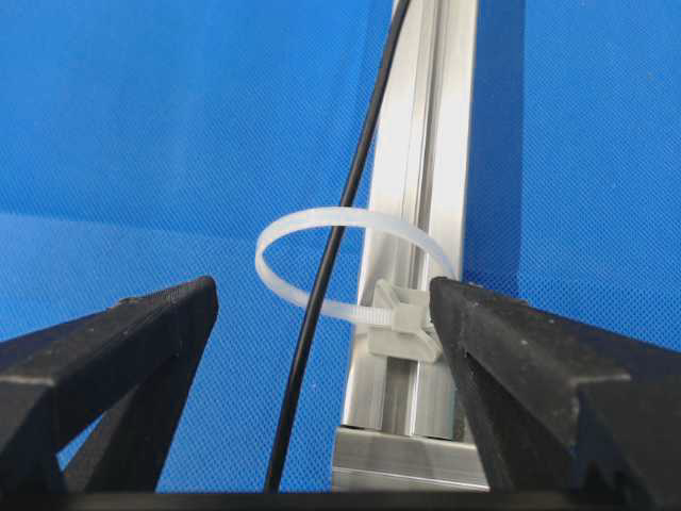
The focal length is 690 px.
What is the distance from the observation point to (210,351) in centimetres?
21.6

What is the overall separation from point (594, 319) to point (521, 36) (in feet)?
0.384

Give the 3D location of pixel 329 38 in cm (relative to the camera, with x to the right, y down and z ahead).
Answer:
(-0.3, -8.8, 26.9)

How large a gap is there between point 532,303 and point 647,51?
11.7 cm

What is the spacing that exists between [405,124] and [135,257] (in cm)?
9.9

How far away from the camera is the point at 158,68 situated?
0.869 feet

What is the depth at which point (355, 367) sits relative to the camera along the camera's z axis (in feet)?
0.604

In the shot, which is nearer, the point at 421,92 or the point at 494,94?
the point at 421,92

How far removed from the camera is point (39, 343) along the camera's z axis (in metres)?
0.097

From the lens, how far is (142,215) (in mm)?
238

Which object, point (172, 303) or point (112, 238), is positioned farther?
point (112, 238)

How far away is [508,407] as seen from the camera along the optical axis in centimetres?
12.5

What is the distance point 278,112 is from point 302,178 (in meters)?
0.030

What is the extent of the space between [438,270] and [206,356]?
0.077 metres

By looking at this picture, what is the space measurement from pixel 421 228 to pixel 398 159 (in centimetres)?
2.3

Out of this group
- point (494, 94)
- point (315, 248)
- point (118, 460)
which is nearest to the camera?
point (118, 460)

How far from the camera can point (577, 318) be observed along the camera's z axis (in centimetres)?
21.9

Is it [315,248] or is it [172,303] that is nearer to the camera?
[172,303]

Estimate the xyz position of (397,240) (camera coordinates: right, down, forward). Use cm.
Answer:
(1.7, -0.7, 19.8)

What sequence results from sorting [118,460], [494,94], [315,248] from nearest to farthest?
[118,460], [315,248], [494,94]

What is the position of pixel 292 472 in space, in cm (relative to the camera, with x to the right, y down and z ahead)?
(-1.3, 6.0, 20.0)

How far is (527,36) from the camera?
10.54 inches

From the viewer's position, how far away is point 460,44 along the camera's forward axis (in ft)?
0.763
